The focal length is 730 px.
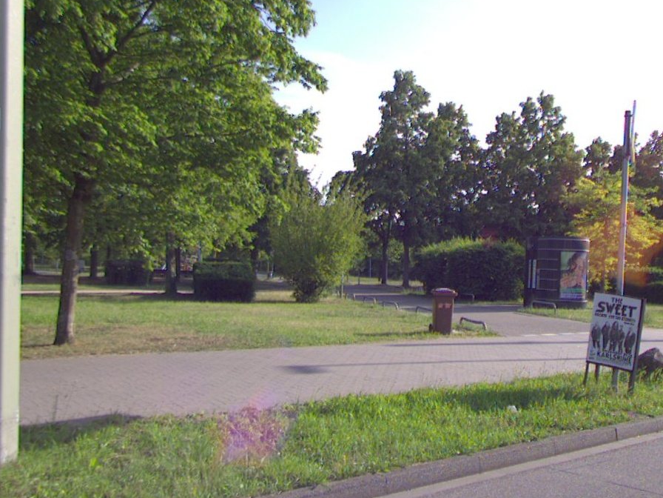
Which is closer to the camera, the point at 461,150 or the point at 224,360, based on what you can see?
the point at 224,360

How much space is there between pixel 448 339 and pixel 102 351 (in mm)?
6175

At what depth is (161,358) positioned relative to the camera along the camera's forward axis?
995cm

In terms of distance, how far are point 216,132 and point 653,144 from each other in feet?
161

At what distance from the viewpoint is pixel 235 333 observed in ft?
44.2

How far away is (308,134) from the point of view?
14146 millimetres

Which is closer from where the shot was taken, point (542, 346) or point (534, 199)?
point (542, 346)

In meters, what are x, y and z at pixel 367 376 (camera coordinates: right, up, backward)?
(0.47, -1.54, -9.22)

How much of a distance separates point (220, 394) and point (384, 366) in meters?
2.99

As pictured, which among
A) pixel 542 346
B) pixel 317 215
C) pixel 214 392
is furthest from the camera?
pixel 317 215

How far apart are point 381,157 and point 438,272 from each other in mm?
17291

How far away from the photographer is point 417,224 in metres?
46.9

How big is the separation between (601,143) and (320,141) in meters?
43.1

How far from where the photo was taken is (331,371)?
937cm

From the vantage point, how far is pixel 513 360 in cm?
1114

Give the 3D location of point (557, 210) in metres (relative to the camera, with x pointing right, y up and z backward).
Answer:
(15.29, 2.46, -48.74)

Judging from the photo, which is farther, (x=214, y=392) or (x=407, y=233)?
(x=407, y=233)

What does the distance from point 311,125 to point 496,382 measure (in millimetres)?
6482

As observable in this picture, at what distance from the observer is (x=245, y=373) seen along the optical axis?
893cm

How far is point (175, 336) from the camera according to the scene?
510 inches

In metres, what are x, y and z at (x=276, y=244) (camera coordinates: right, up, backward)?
(-2.15, 0.14, -29.36)

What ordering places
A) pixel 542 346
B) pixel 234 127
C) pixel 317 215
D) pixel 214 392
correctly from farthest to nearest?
pixel 317 215
pixel 542 346
pixel 234 127
pixel 214 392

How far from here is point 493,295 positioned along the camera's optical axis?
32.0m
